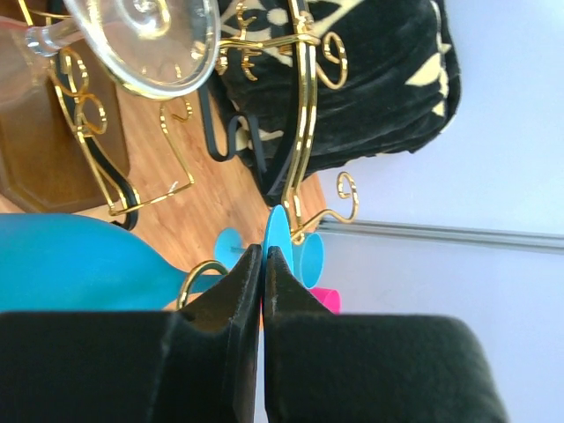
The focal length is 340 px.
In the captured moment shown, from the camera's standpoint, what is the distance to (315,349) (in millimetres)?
31

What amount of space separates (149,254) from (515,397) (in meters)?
0.643

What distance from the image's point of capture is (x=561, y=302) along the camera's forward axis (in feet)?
2.092

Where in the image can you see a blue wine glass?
(78, 264)

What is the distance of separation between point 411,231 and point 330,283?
245mm

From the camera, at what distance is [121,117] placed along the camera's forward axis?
0.413 meters

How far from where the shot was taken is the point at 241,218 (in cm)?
63.4

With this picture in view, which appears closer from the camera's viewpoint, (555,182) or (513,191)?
(555,182)

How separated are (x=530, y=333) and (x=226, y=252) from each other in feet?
1.853

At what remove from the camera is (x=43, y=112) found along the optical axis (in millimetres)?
333

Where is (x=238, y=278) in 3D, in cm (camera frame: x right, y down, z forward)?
(-1.2, 2.1, 10.4)

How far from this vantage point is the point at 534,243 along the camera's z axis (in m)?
0.732

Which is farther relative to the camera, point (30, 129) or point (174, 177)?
point (174, 177)

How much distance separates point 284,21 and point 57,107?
0.264 metres

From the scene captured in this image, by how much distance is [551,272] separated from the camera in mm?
688

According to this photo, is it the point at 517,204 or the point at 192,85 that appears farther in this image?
the point at 517,204

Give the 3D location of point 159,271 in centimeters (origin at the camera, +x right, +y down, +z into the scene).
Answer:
(-6.1, 3.2, 17.5)

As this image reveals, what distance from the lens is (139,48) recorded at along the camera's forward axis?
12.6 cm
